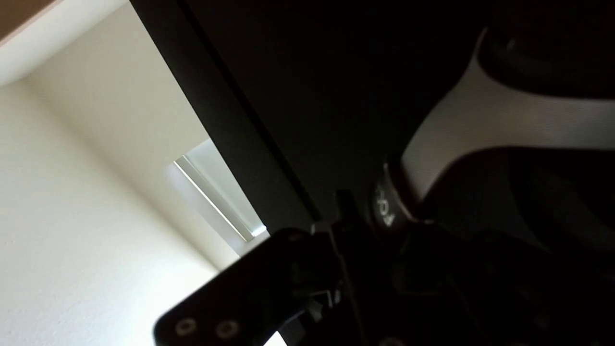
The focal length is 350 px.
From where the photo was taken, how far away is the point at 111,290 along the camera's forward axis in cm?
215.1

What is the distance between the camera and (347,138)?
25.2cm

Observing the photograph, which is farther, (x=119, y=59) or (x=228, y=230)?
(x=228, y=230)

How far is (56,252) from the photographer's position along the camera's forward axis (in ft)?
6.366

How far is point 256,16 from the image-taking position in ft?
0.894

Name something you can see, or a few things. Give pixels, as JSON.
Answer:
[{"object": "headset", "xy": [463, 125]}]

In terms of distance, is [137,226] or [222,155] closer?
[222,155]

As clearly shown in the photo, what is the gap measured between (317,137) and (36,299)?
2040 millimetres

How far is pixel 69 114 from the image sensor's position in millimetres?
2533

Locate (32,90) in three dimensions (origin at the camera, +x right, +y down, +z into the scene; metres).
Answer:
(-1.893, -0.580, 2.425)

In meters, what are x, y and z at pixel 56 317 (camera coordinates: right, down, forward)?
(-1.235, 0.702, 1.733)

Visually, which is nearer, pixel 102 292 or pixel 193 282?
pixel 102 292

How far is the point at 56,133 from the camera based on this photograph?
95.63 inches

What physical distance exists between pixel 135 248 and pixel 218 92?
2.627 metres

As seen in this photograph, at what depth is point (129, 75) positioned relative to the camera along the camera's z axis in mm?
2492

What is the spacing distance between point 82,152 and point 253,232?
177.8cm

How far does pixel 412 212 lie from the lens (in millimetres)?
134

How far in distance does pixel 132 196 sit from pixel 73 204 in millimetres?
625
